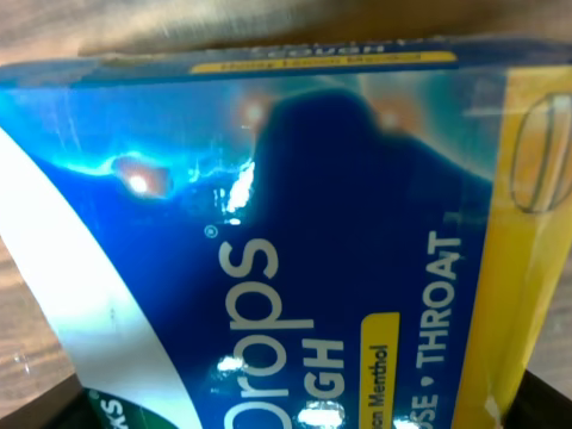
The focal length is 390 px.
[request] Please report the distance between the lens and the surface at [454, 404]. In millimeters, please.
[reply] 62 millimeters
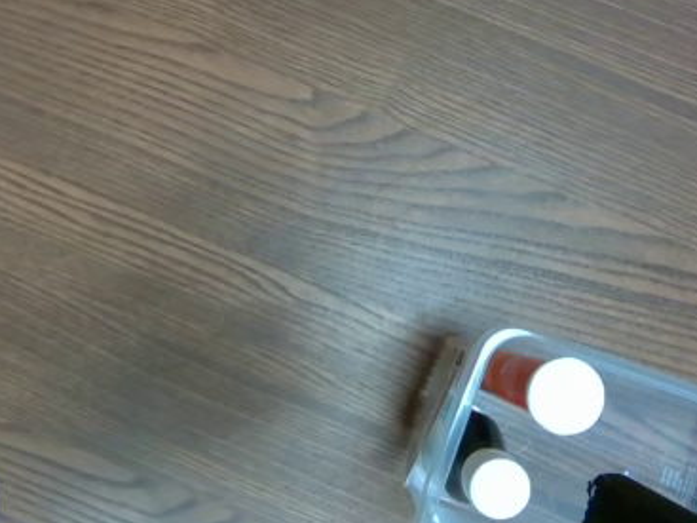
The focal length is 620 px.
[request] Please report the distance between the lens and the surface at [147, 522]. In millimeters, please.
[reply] 393 millimeters
